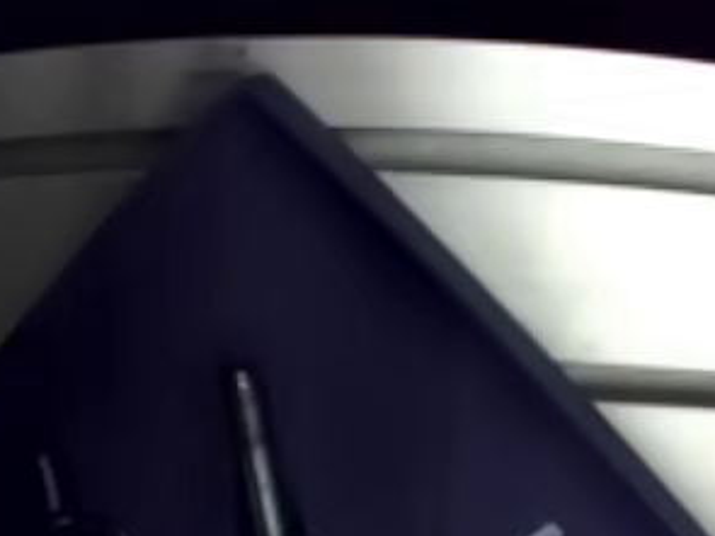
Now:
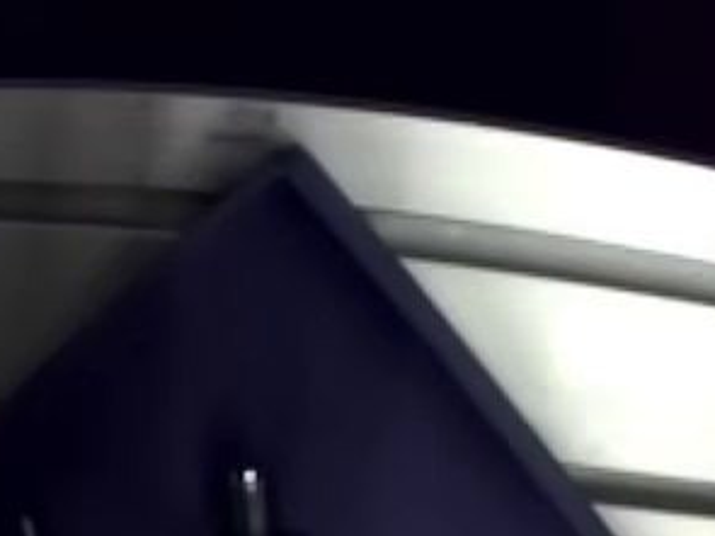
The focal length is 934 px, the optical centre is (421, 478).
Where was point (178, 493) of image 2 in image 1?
[186, 423]
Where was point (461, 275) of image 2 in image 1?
[441, 183]
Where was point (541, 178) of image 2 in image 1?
[507, 82]
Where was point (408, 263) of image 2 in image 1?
[385, 175]
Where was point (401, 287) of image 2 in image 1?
[371, 190]
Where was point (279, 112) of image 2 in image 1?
[250, 47]
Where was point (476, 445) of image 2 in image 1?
[471, 349]
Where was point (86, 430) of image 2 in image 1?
[94, 369]
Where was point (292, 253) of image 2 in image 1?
[272, 176]
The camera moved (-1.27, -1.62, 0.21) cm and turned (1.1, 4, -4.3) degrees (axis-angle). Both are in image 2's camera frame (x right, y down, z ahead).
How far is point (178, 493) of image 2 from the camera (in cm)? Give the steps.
In image 1: (186, 423)
Lens distortion: small
With the camera's turn undone = (186, 423) rotated by (-1.1, -4, 4.3) degrees = (120, 420)
Parallax in y = 420 - 493 = -73 px
Pixels from centre = 420 - 478 = -58 px
Depth = (focal length · move down - pixels from centre · move ahead) / parallax = (934 · (-1.62) - (-58) · 0.21) / (-73) = (-1513.08 - (-12.18)) / (-73) = -1500.9 / (-73) = 20.6 cm
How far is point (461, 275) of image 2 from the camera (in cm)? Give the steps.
In image 1: (441, 183)
Lens distortion: too large to triangulate
Depth by eye ≈ 18.3 cm
